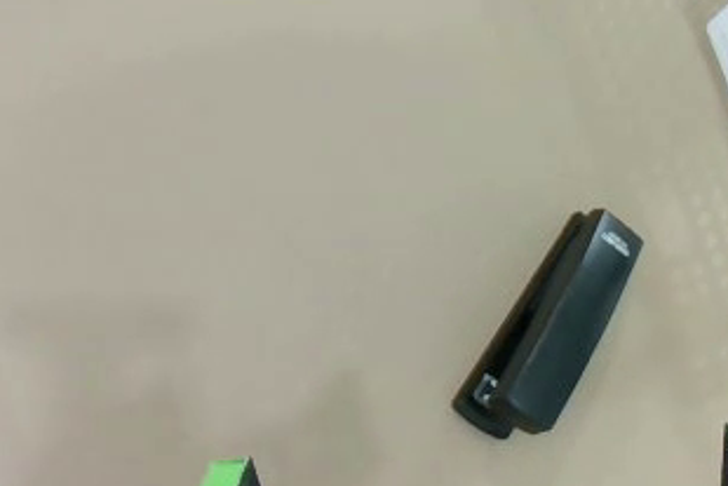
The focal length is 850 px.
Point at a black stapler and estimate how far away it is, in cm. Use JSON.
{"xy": [517, 388], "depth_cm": 36.4}
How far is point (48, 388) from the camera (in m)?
0.361
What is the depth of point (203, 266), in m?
0.387
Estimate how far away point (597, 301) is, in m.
0.389
